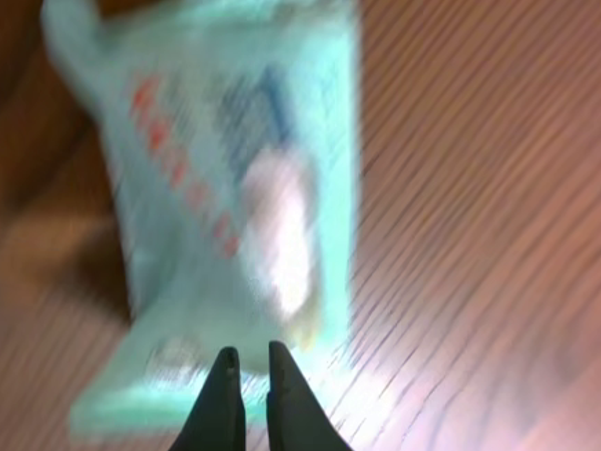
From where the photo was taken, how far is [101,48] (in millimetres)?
109

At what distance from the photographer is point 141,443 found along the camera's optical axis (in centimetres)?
14.5

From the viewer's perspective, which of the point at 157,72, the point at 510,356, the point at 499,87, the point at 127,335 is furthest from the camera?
the point at 510,356

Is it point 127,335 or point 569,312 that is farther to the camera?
point 569,312

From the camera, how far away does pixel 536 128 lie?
16.0 centimetres

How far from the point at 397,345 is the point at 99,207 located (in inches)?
4.41

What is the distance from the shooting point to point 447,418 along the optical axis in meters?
0.181

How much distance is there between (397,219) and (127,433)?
0.373ft

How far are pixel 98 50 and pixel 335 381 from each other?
0.130 metres

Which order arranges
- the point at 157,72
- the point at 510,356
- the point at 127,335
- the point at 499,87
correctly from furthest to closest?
1. the point at 510,356
2. the point at 499,87
3. the point at 127,335
4. the point at 157,72

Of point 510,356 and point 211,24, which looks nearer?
point 211,24

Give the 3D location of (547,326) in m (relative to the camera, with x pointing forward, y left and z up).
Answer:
(0.184, -0.093, -0.038)

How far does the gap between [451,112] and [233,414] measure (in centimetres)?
12.0

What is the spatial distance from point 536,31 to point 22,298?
7.06 inches

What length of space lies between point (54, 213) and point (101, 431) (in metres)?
0.074

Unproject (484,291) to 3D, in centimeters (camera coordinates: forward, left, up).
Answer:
(17.1, -6.5, -2.4)

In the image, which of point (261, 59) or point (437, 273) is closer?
point (261, 59)

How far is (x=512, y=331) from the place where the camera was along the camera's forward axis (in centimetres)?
17.9

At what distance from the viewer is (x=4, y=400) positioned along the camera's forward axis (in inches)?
5.01

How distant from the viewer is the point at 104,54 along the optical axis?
0.108 meters

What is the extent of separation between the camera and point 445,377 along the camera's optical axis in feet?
0.576

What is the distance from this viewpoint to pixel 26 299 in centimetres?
12.2

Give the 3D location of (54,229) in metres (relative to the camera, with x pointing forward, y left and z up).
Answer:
(0.120, 0.070, -0.001)
